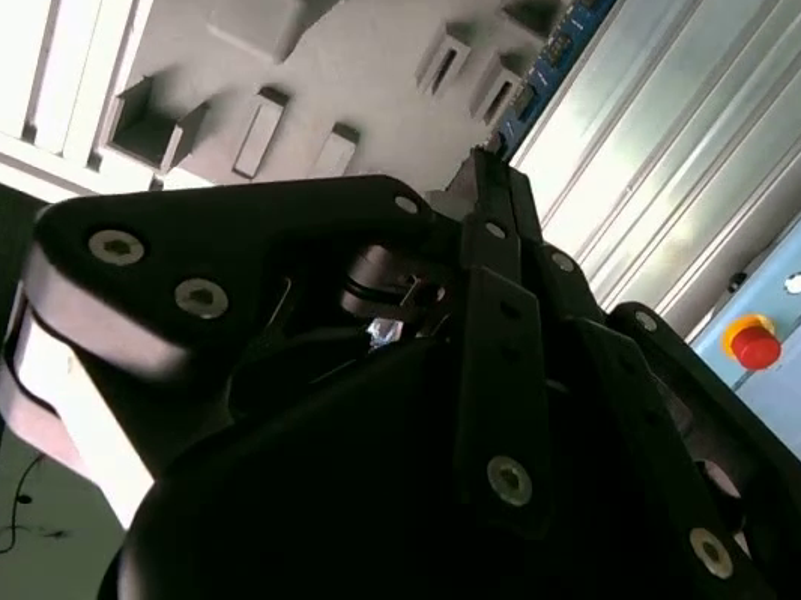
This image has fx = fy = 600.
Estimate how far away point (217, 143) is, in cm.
36.7
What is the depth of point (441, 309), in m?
0.111
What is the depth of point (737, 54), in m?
0.355
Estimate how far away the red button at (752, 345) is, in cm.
38.3
